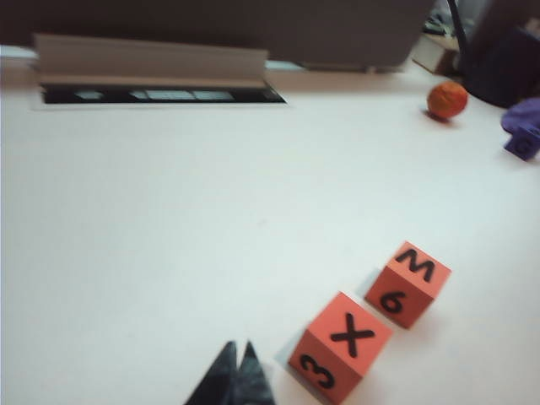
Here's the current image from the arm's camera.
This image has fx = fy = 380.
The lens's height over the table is 28.4 cm.
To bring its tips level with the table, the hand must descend 19.5 cm.
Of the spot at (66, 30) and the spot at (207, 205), the spot at (66, 30) is higher.
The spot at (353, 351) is 4.9 cm above the table.
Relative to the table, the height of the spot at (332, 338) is 4.8 cm.
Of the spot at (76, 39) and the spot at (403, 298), the spot at (403, 298) is lower.
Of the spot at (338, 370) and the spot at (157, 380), the spot at (338, 370) is higher.
